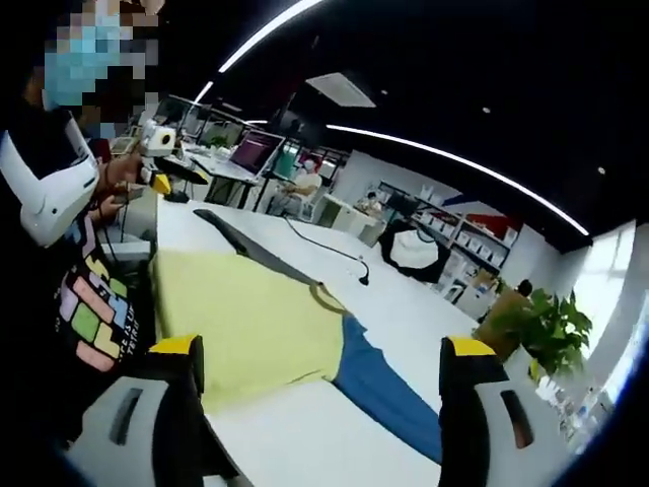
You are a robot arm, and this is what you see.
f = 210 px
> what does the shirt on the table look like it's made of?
It looks like soft knitted fabric, probably cotton or a cotton blend.
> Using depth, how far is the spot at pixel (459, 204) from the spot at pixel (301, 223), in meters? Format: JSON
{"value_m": 5.09}
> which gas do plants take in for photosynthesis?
carbon dioxide
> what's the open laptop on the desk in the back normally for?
computer work
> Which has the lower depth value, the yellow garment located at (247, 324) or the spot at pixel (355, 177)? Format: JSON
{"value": "yellow garment located at (247, 324)"}
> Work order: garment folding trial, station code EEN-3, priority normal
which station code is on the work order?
EEN-3
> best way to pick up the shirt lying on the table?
Pinch it gently at the shoulders or a sleeve edge and lift slowly so it doesn't bunch up.
